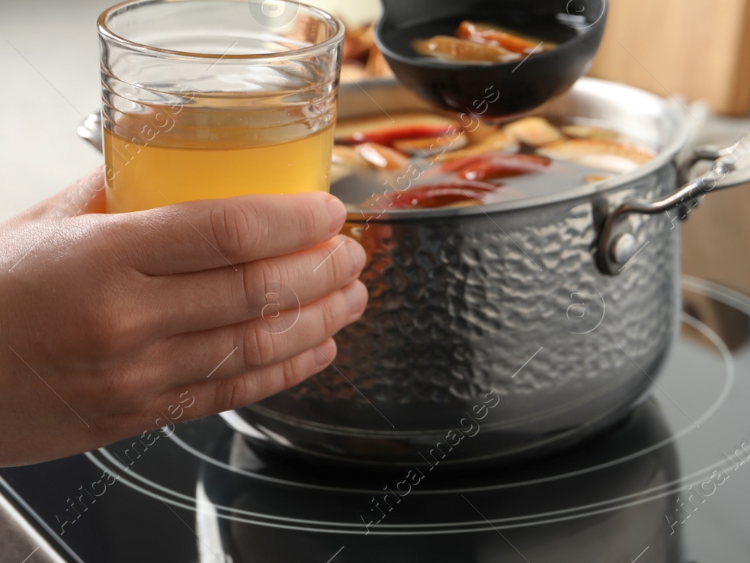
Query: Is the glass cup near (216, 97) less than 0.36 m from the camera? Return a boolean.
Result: false
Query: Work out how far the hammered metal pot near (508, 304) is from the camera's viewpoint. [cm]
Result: 68.0 cm, roughly.
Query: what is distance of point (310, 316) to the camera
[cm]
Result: That's 63.9 cm.
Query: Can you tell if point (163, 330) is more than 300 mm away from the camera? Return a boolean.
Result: true
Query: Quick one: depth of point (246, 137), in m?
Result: Estimated at 0.620 m.
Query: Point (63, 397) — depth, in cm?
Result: Its depth is about 61.8 cm.
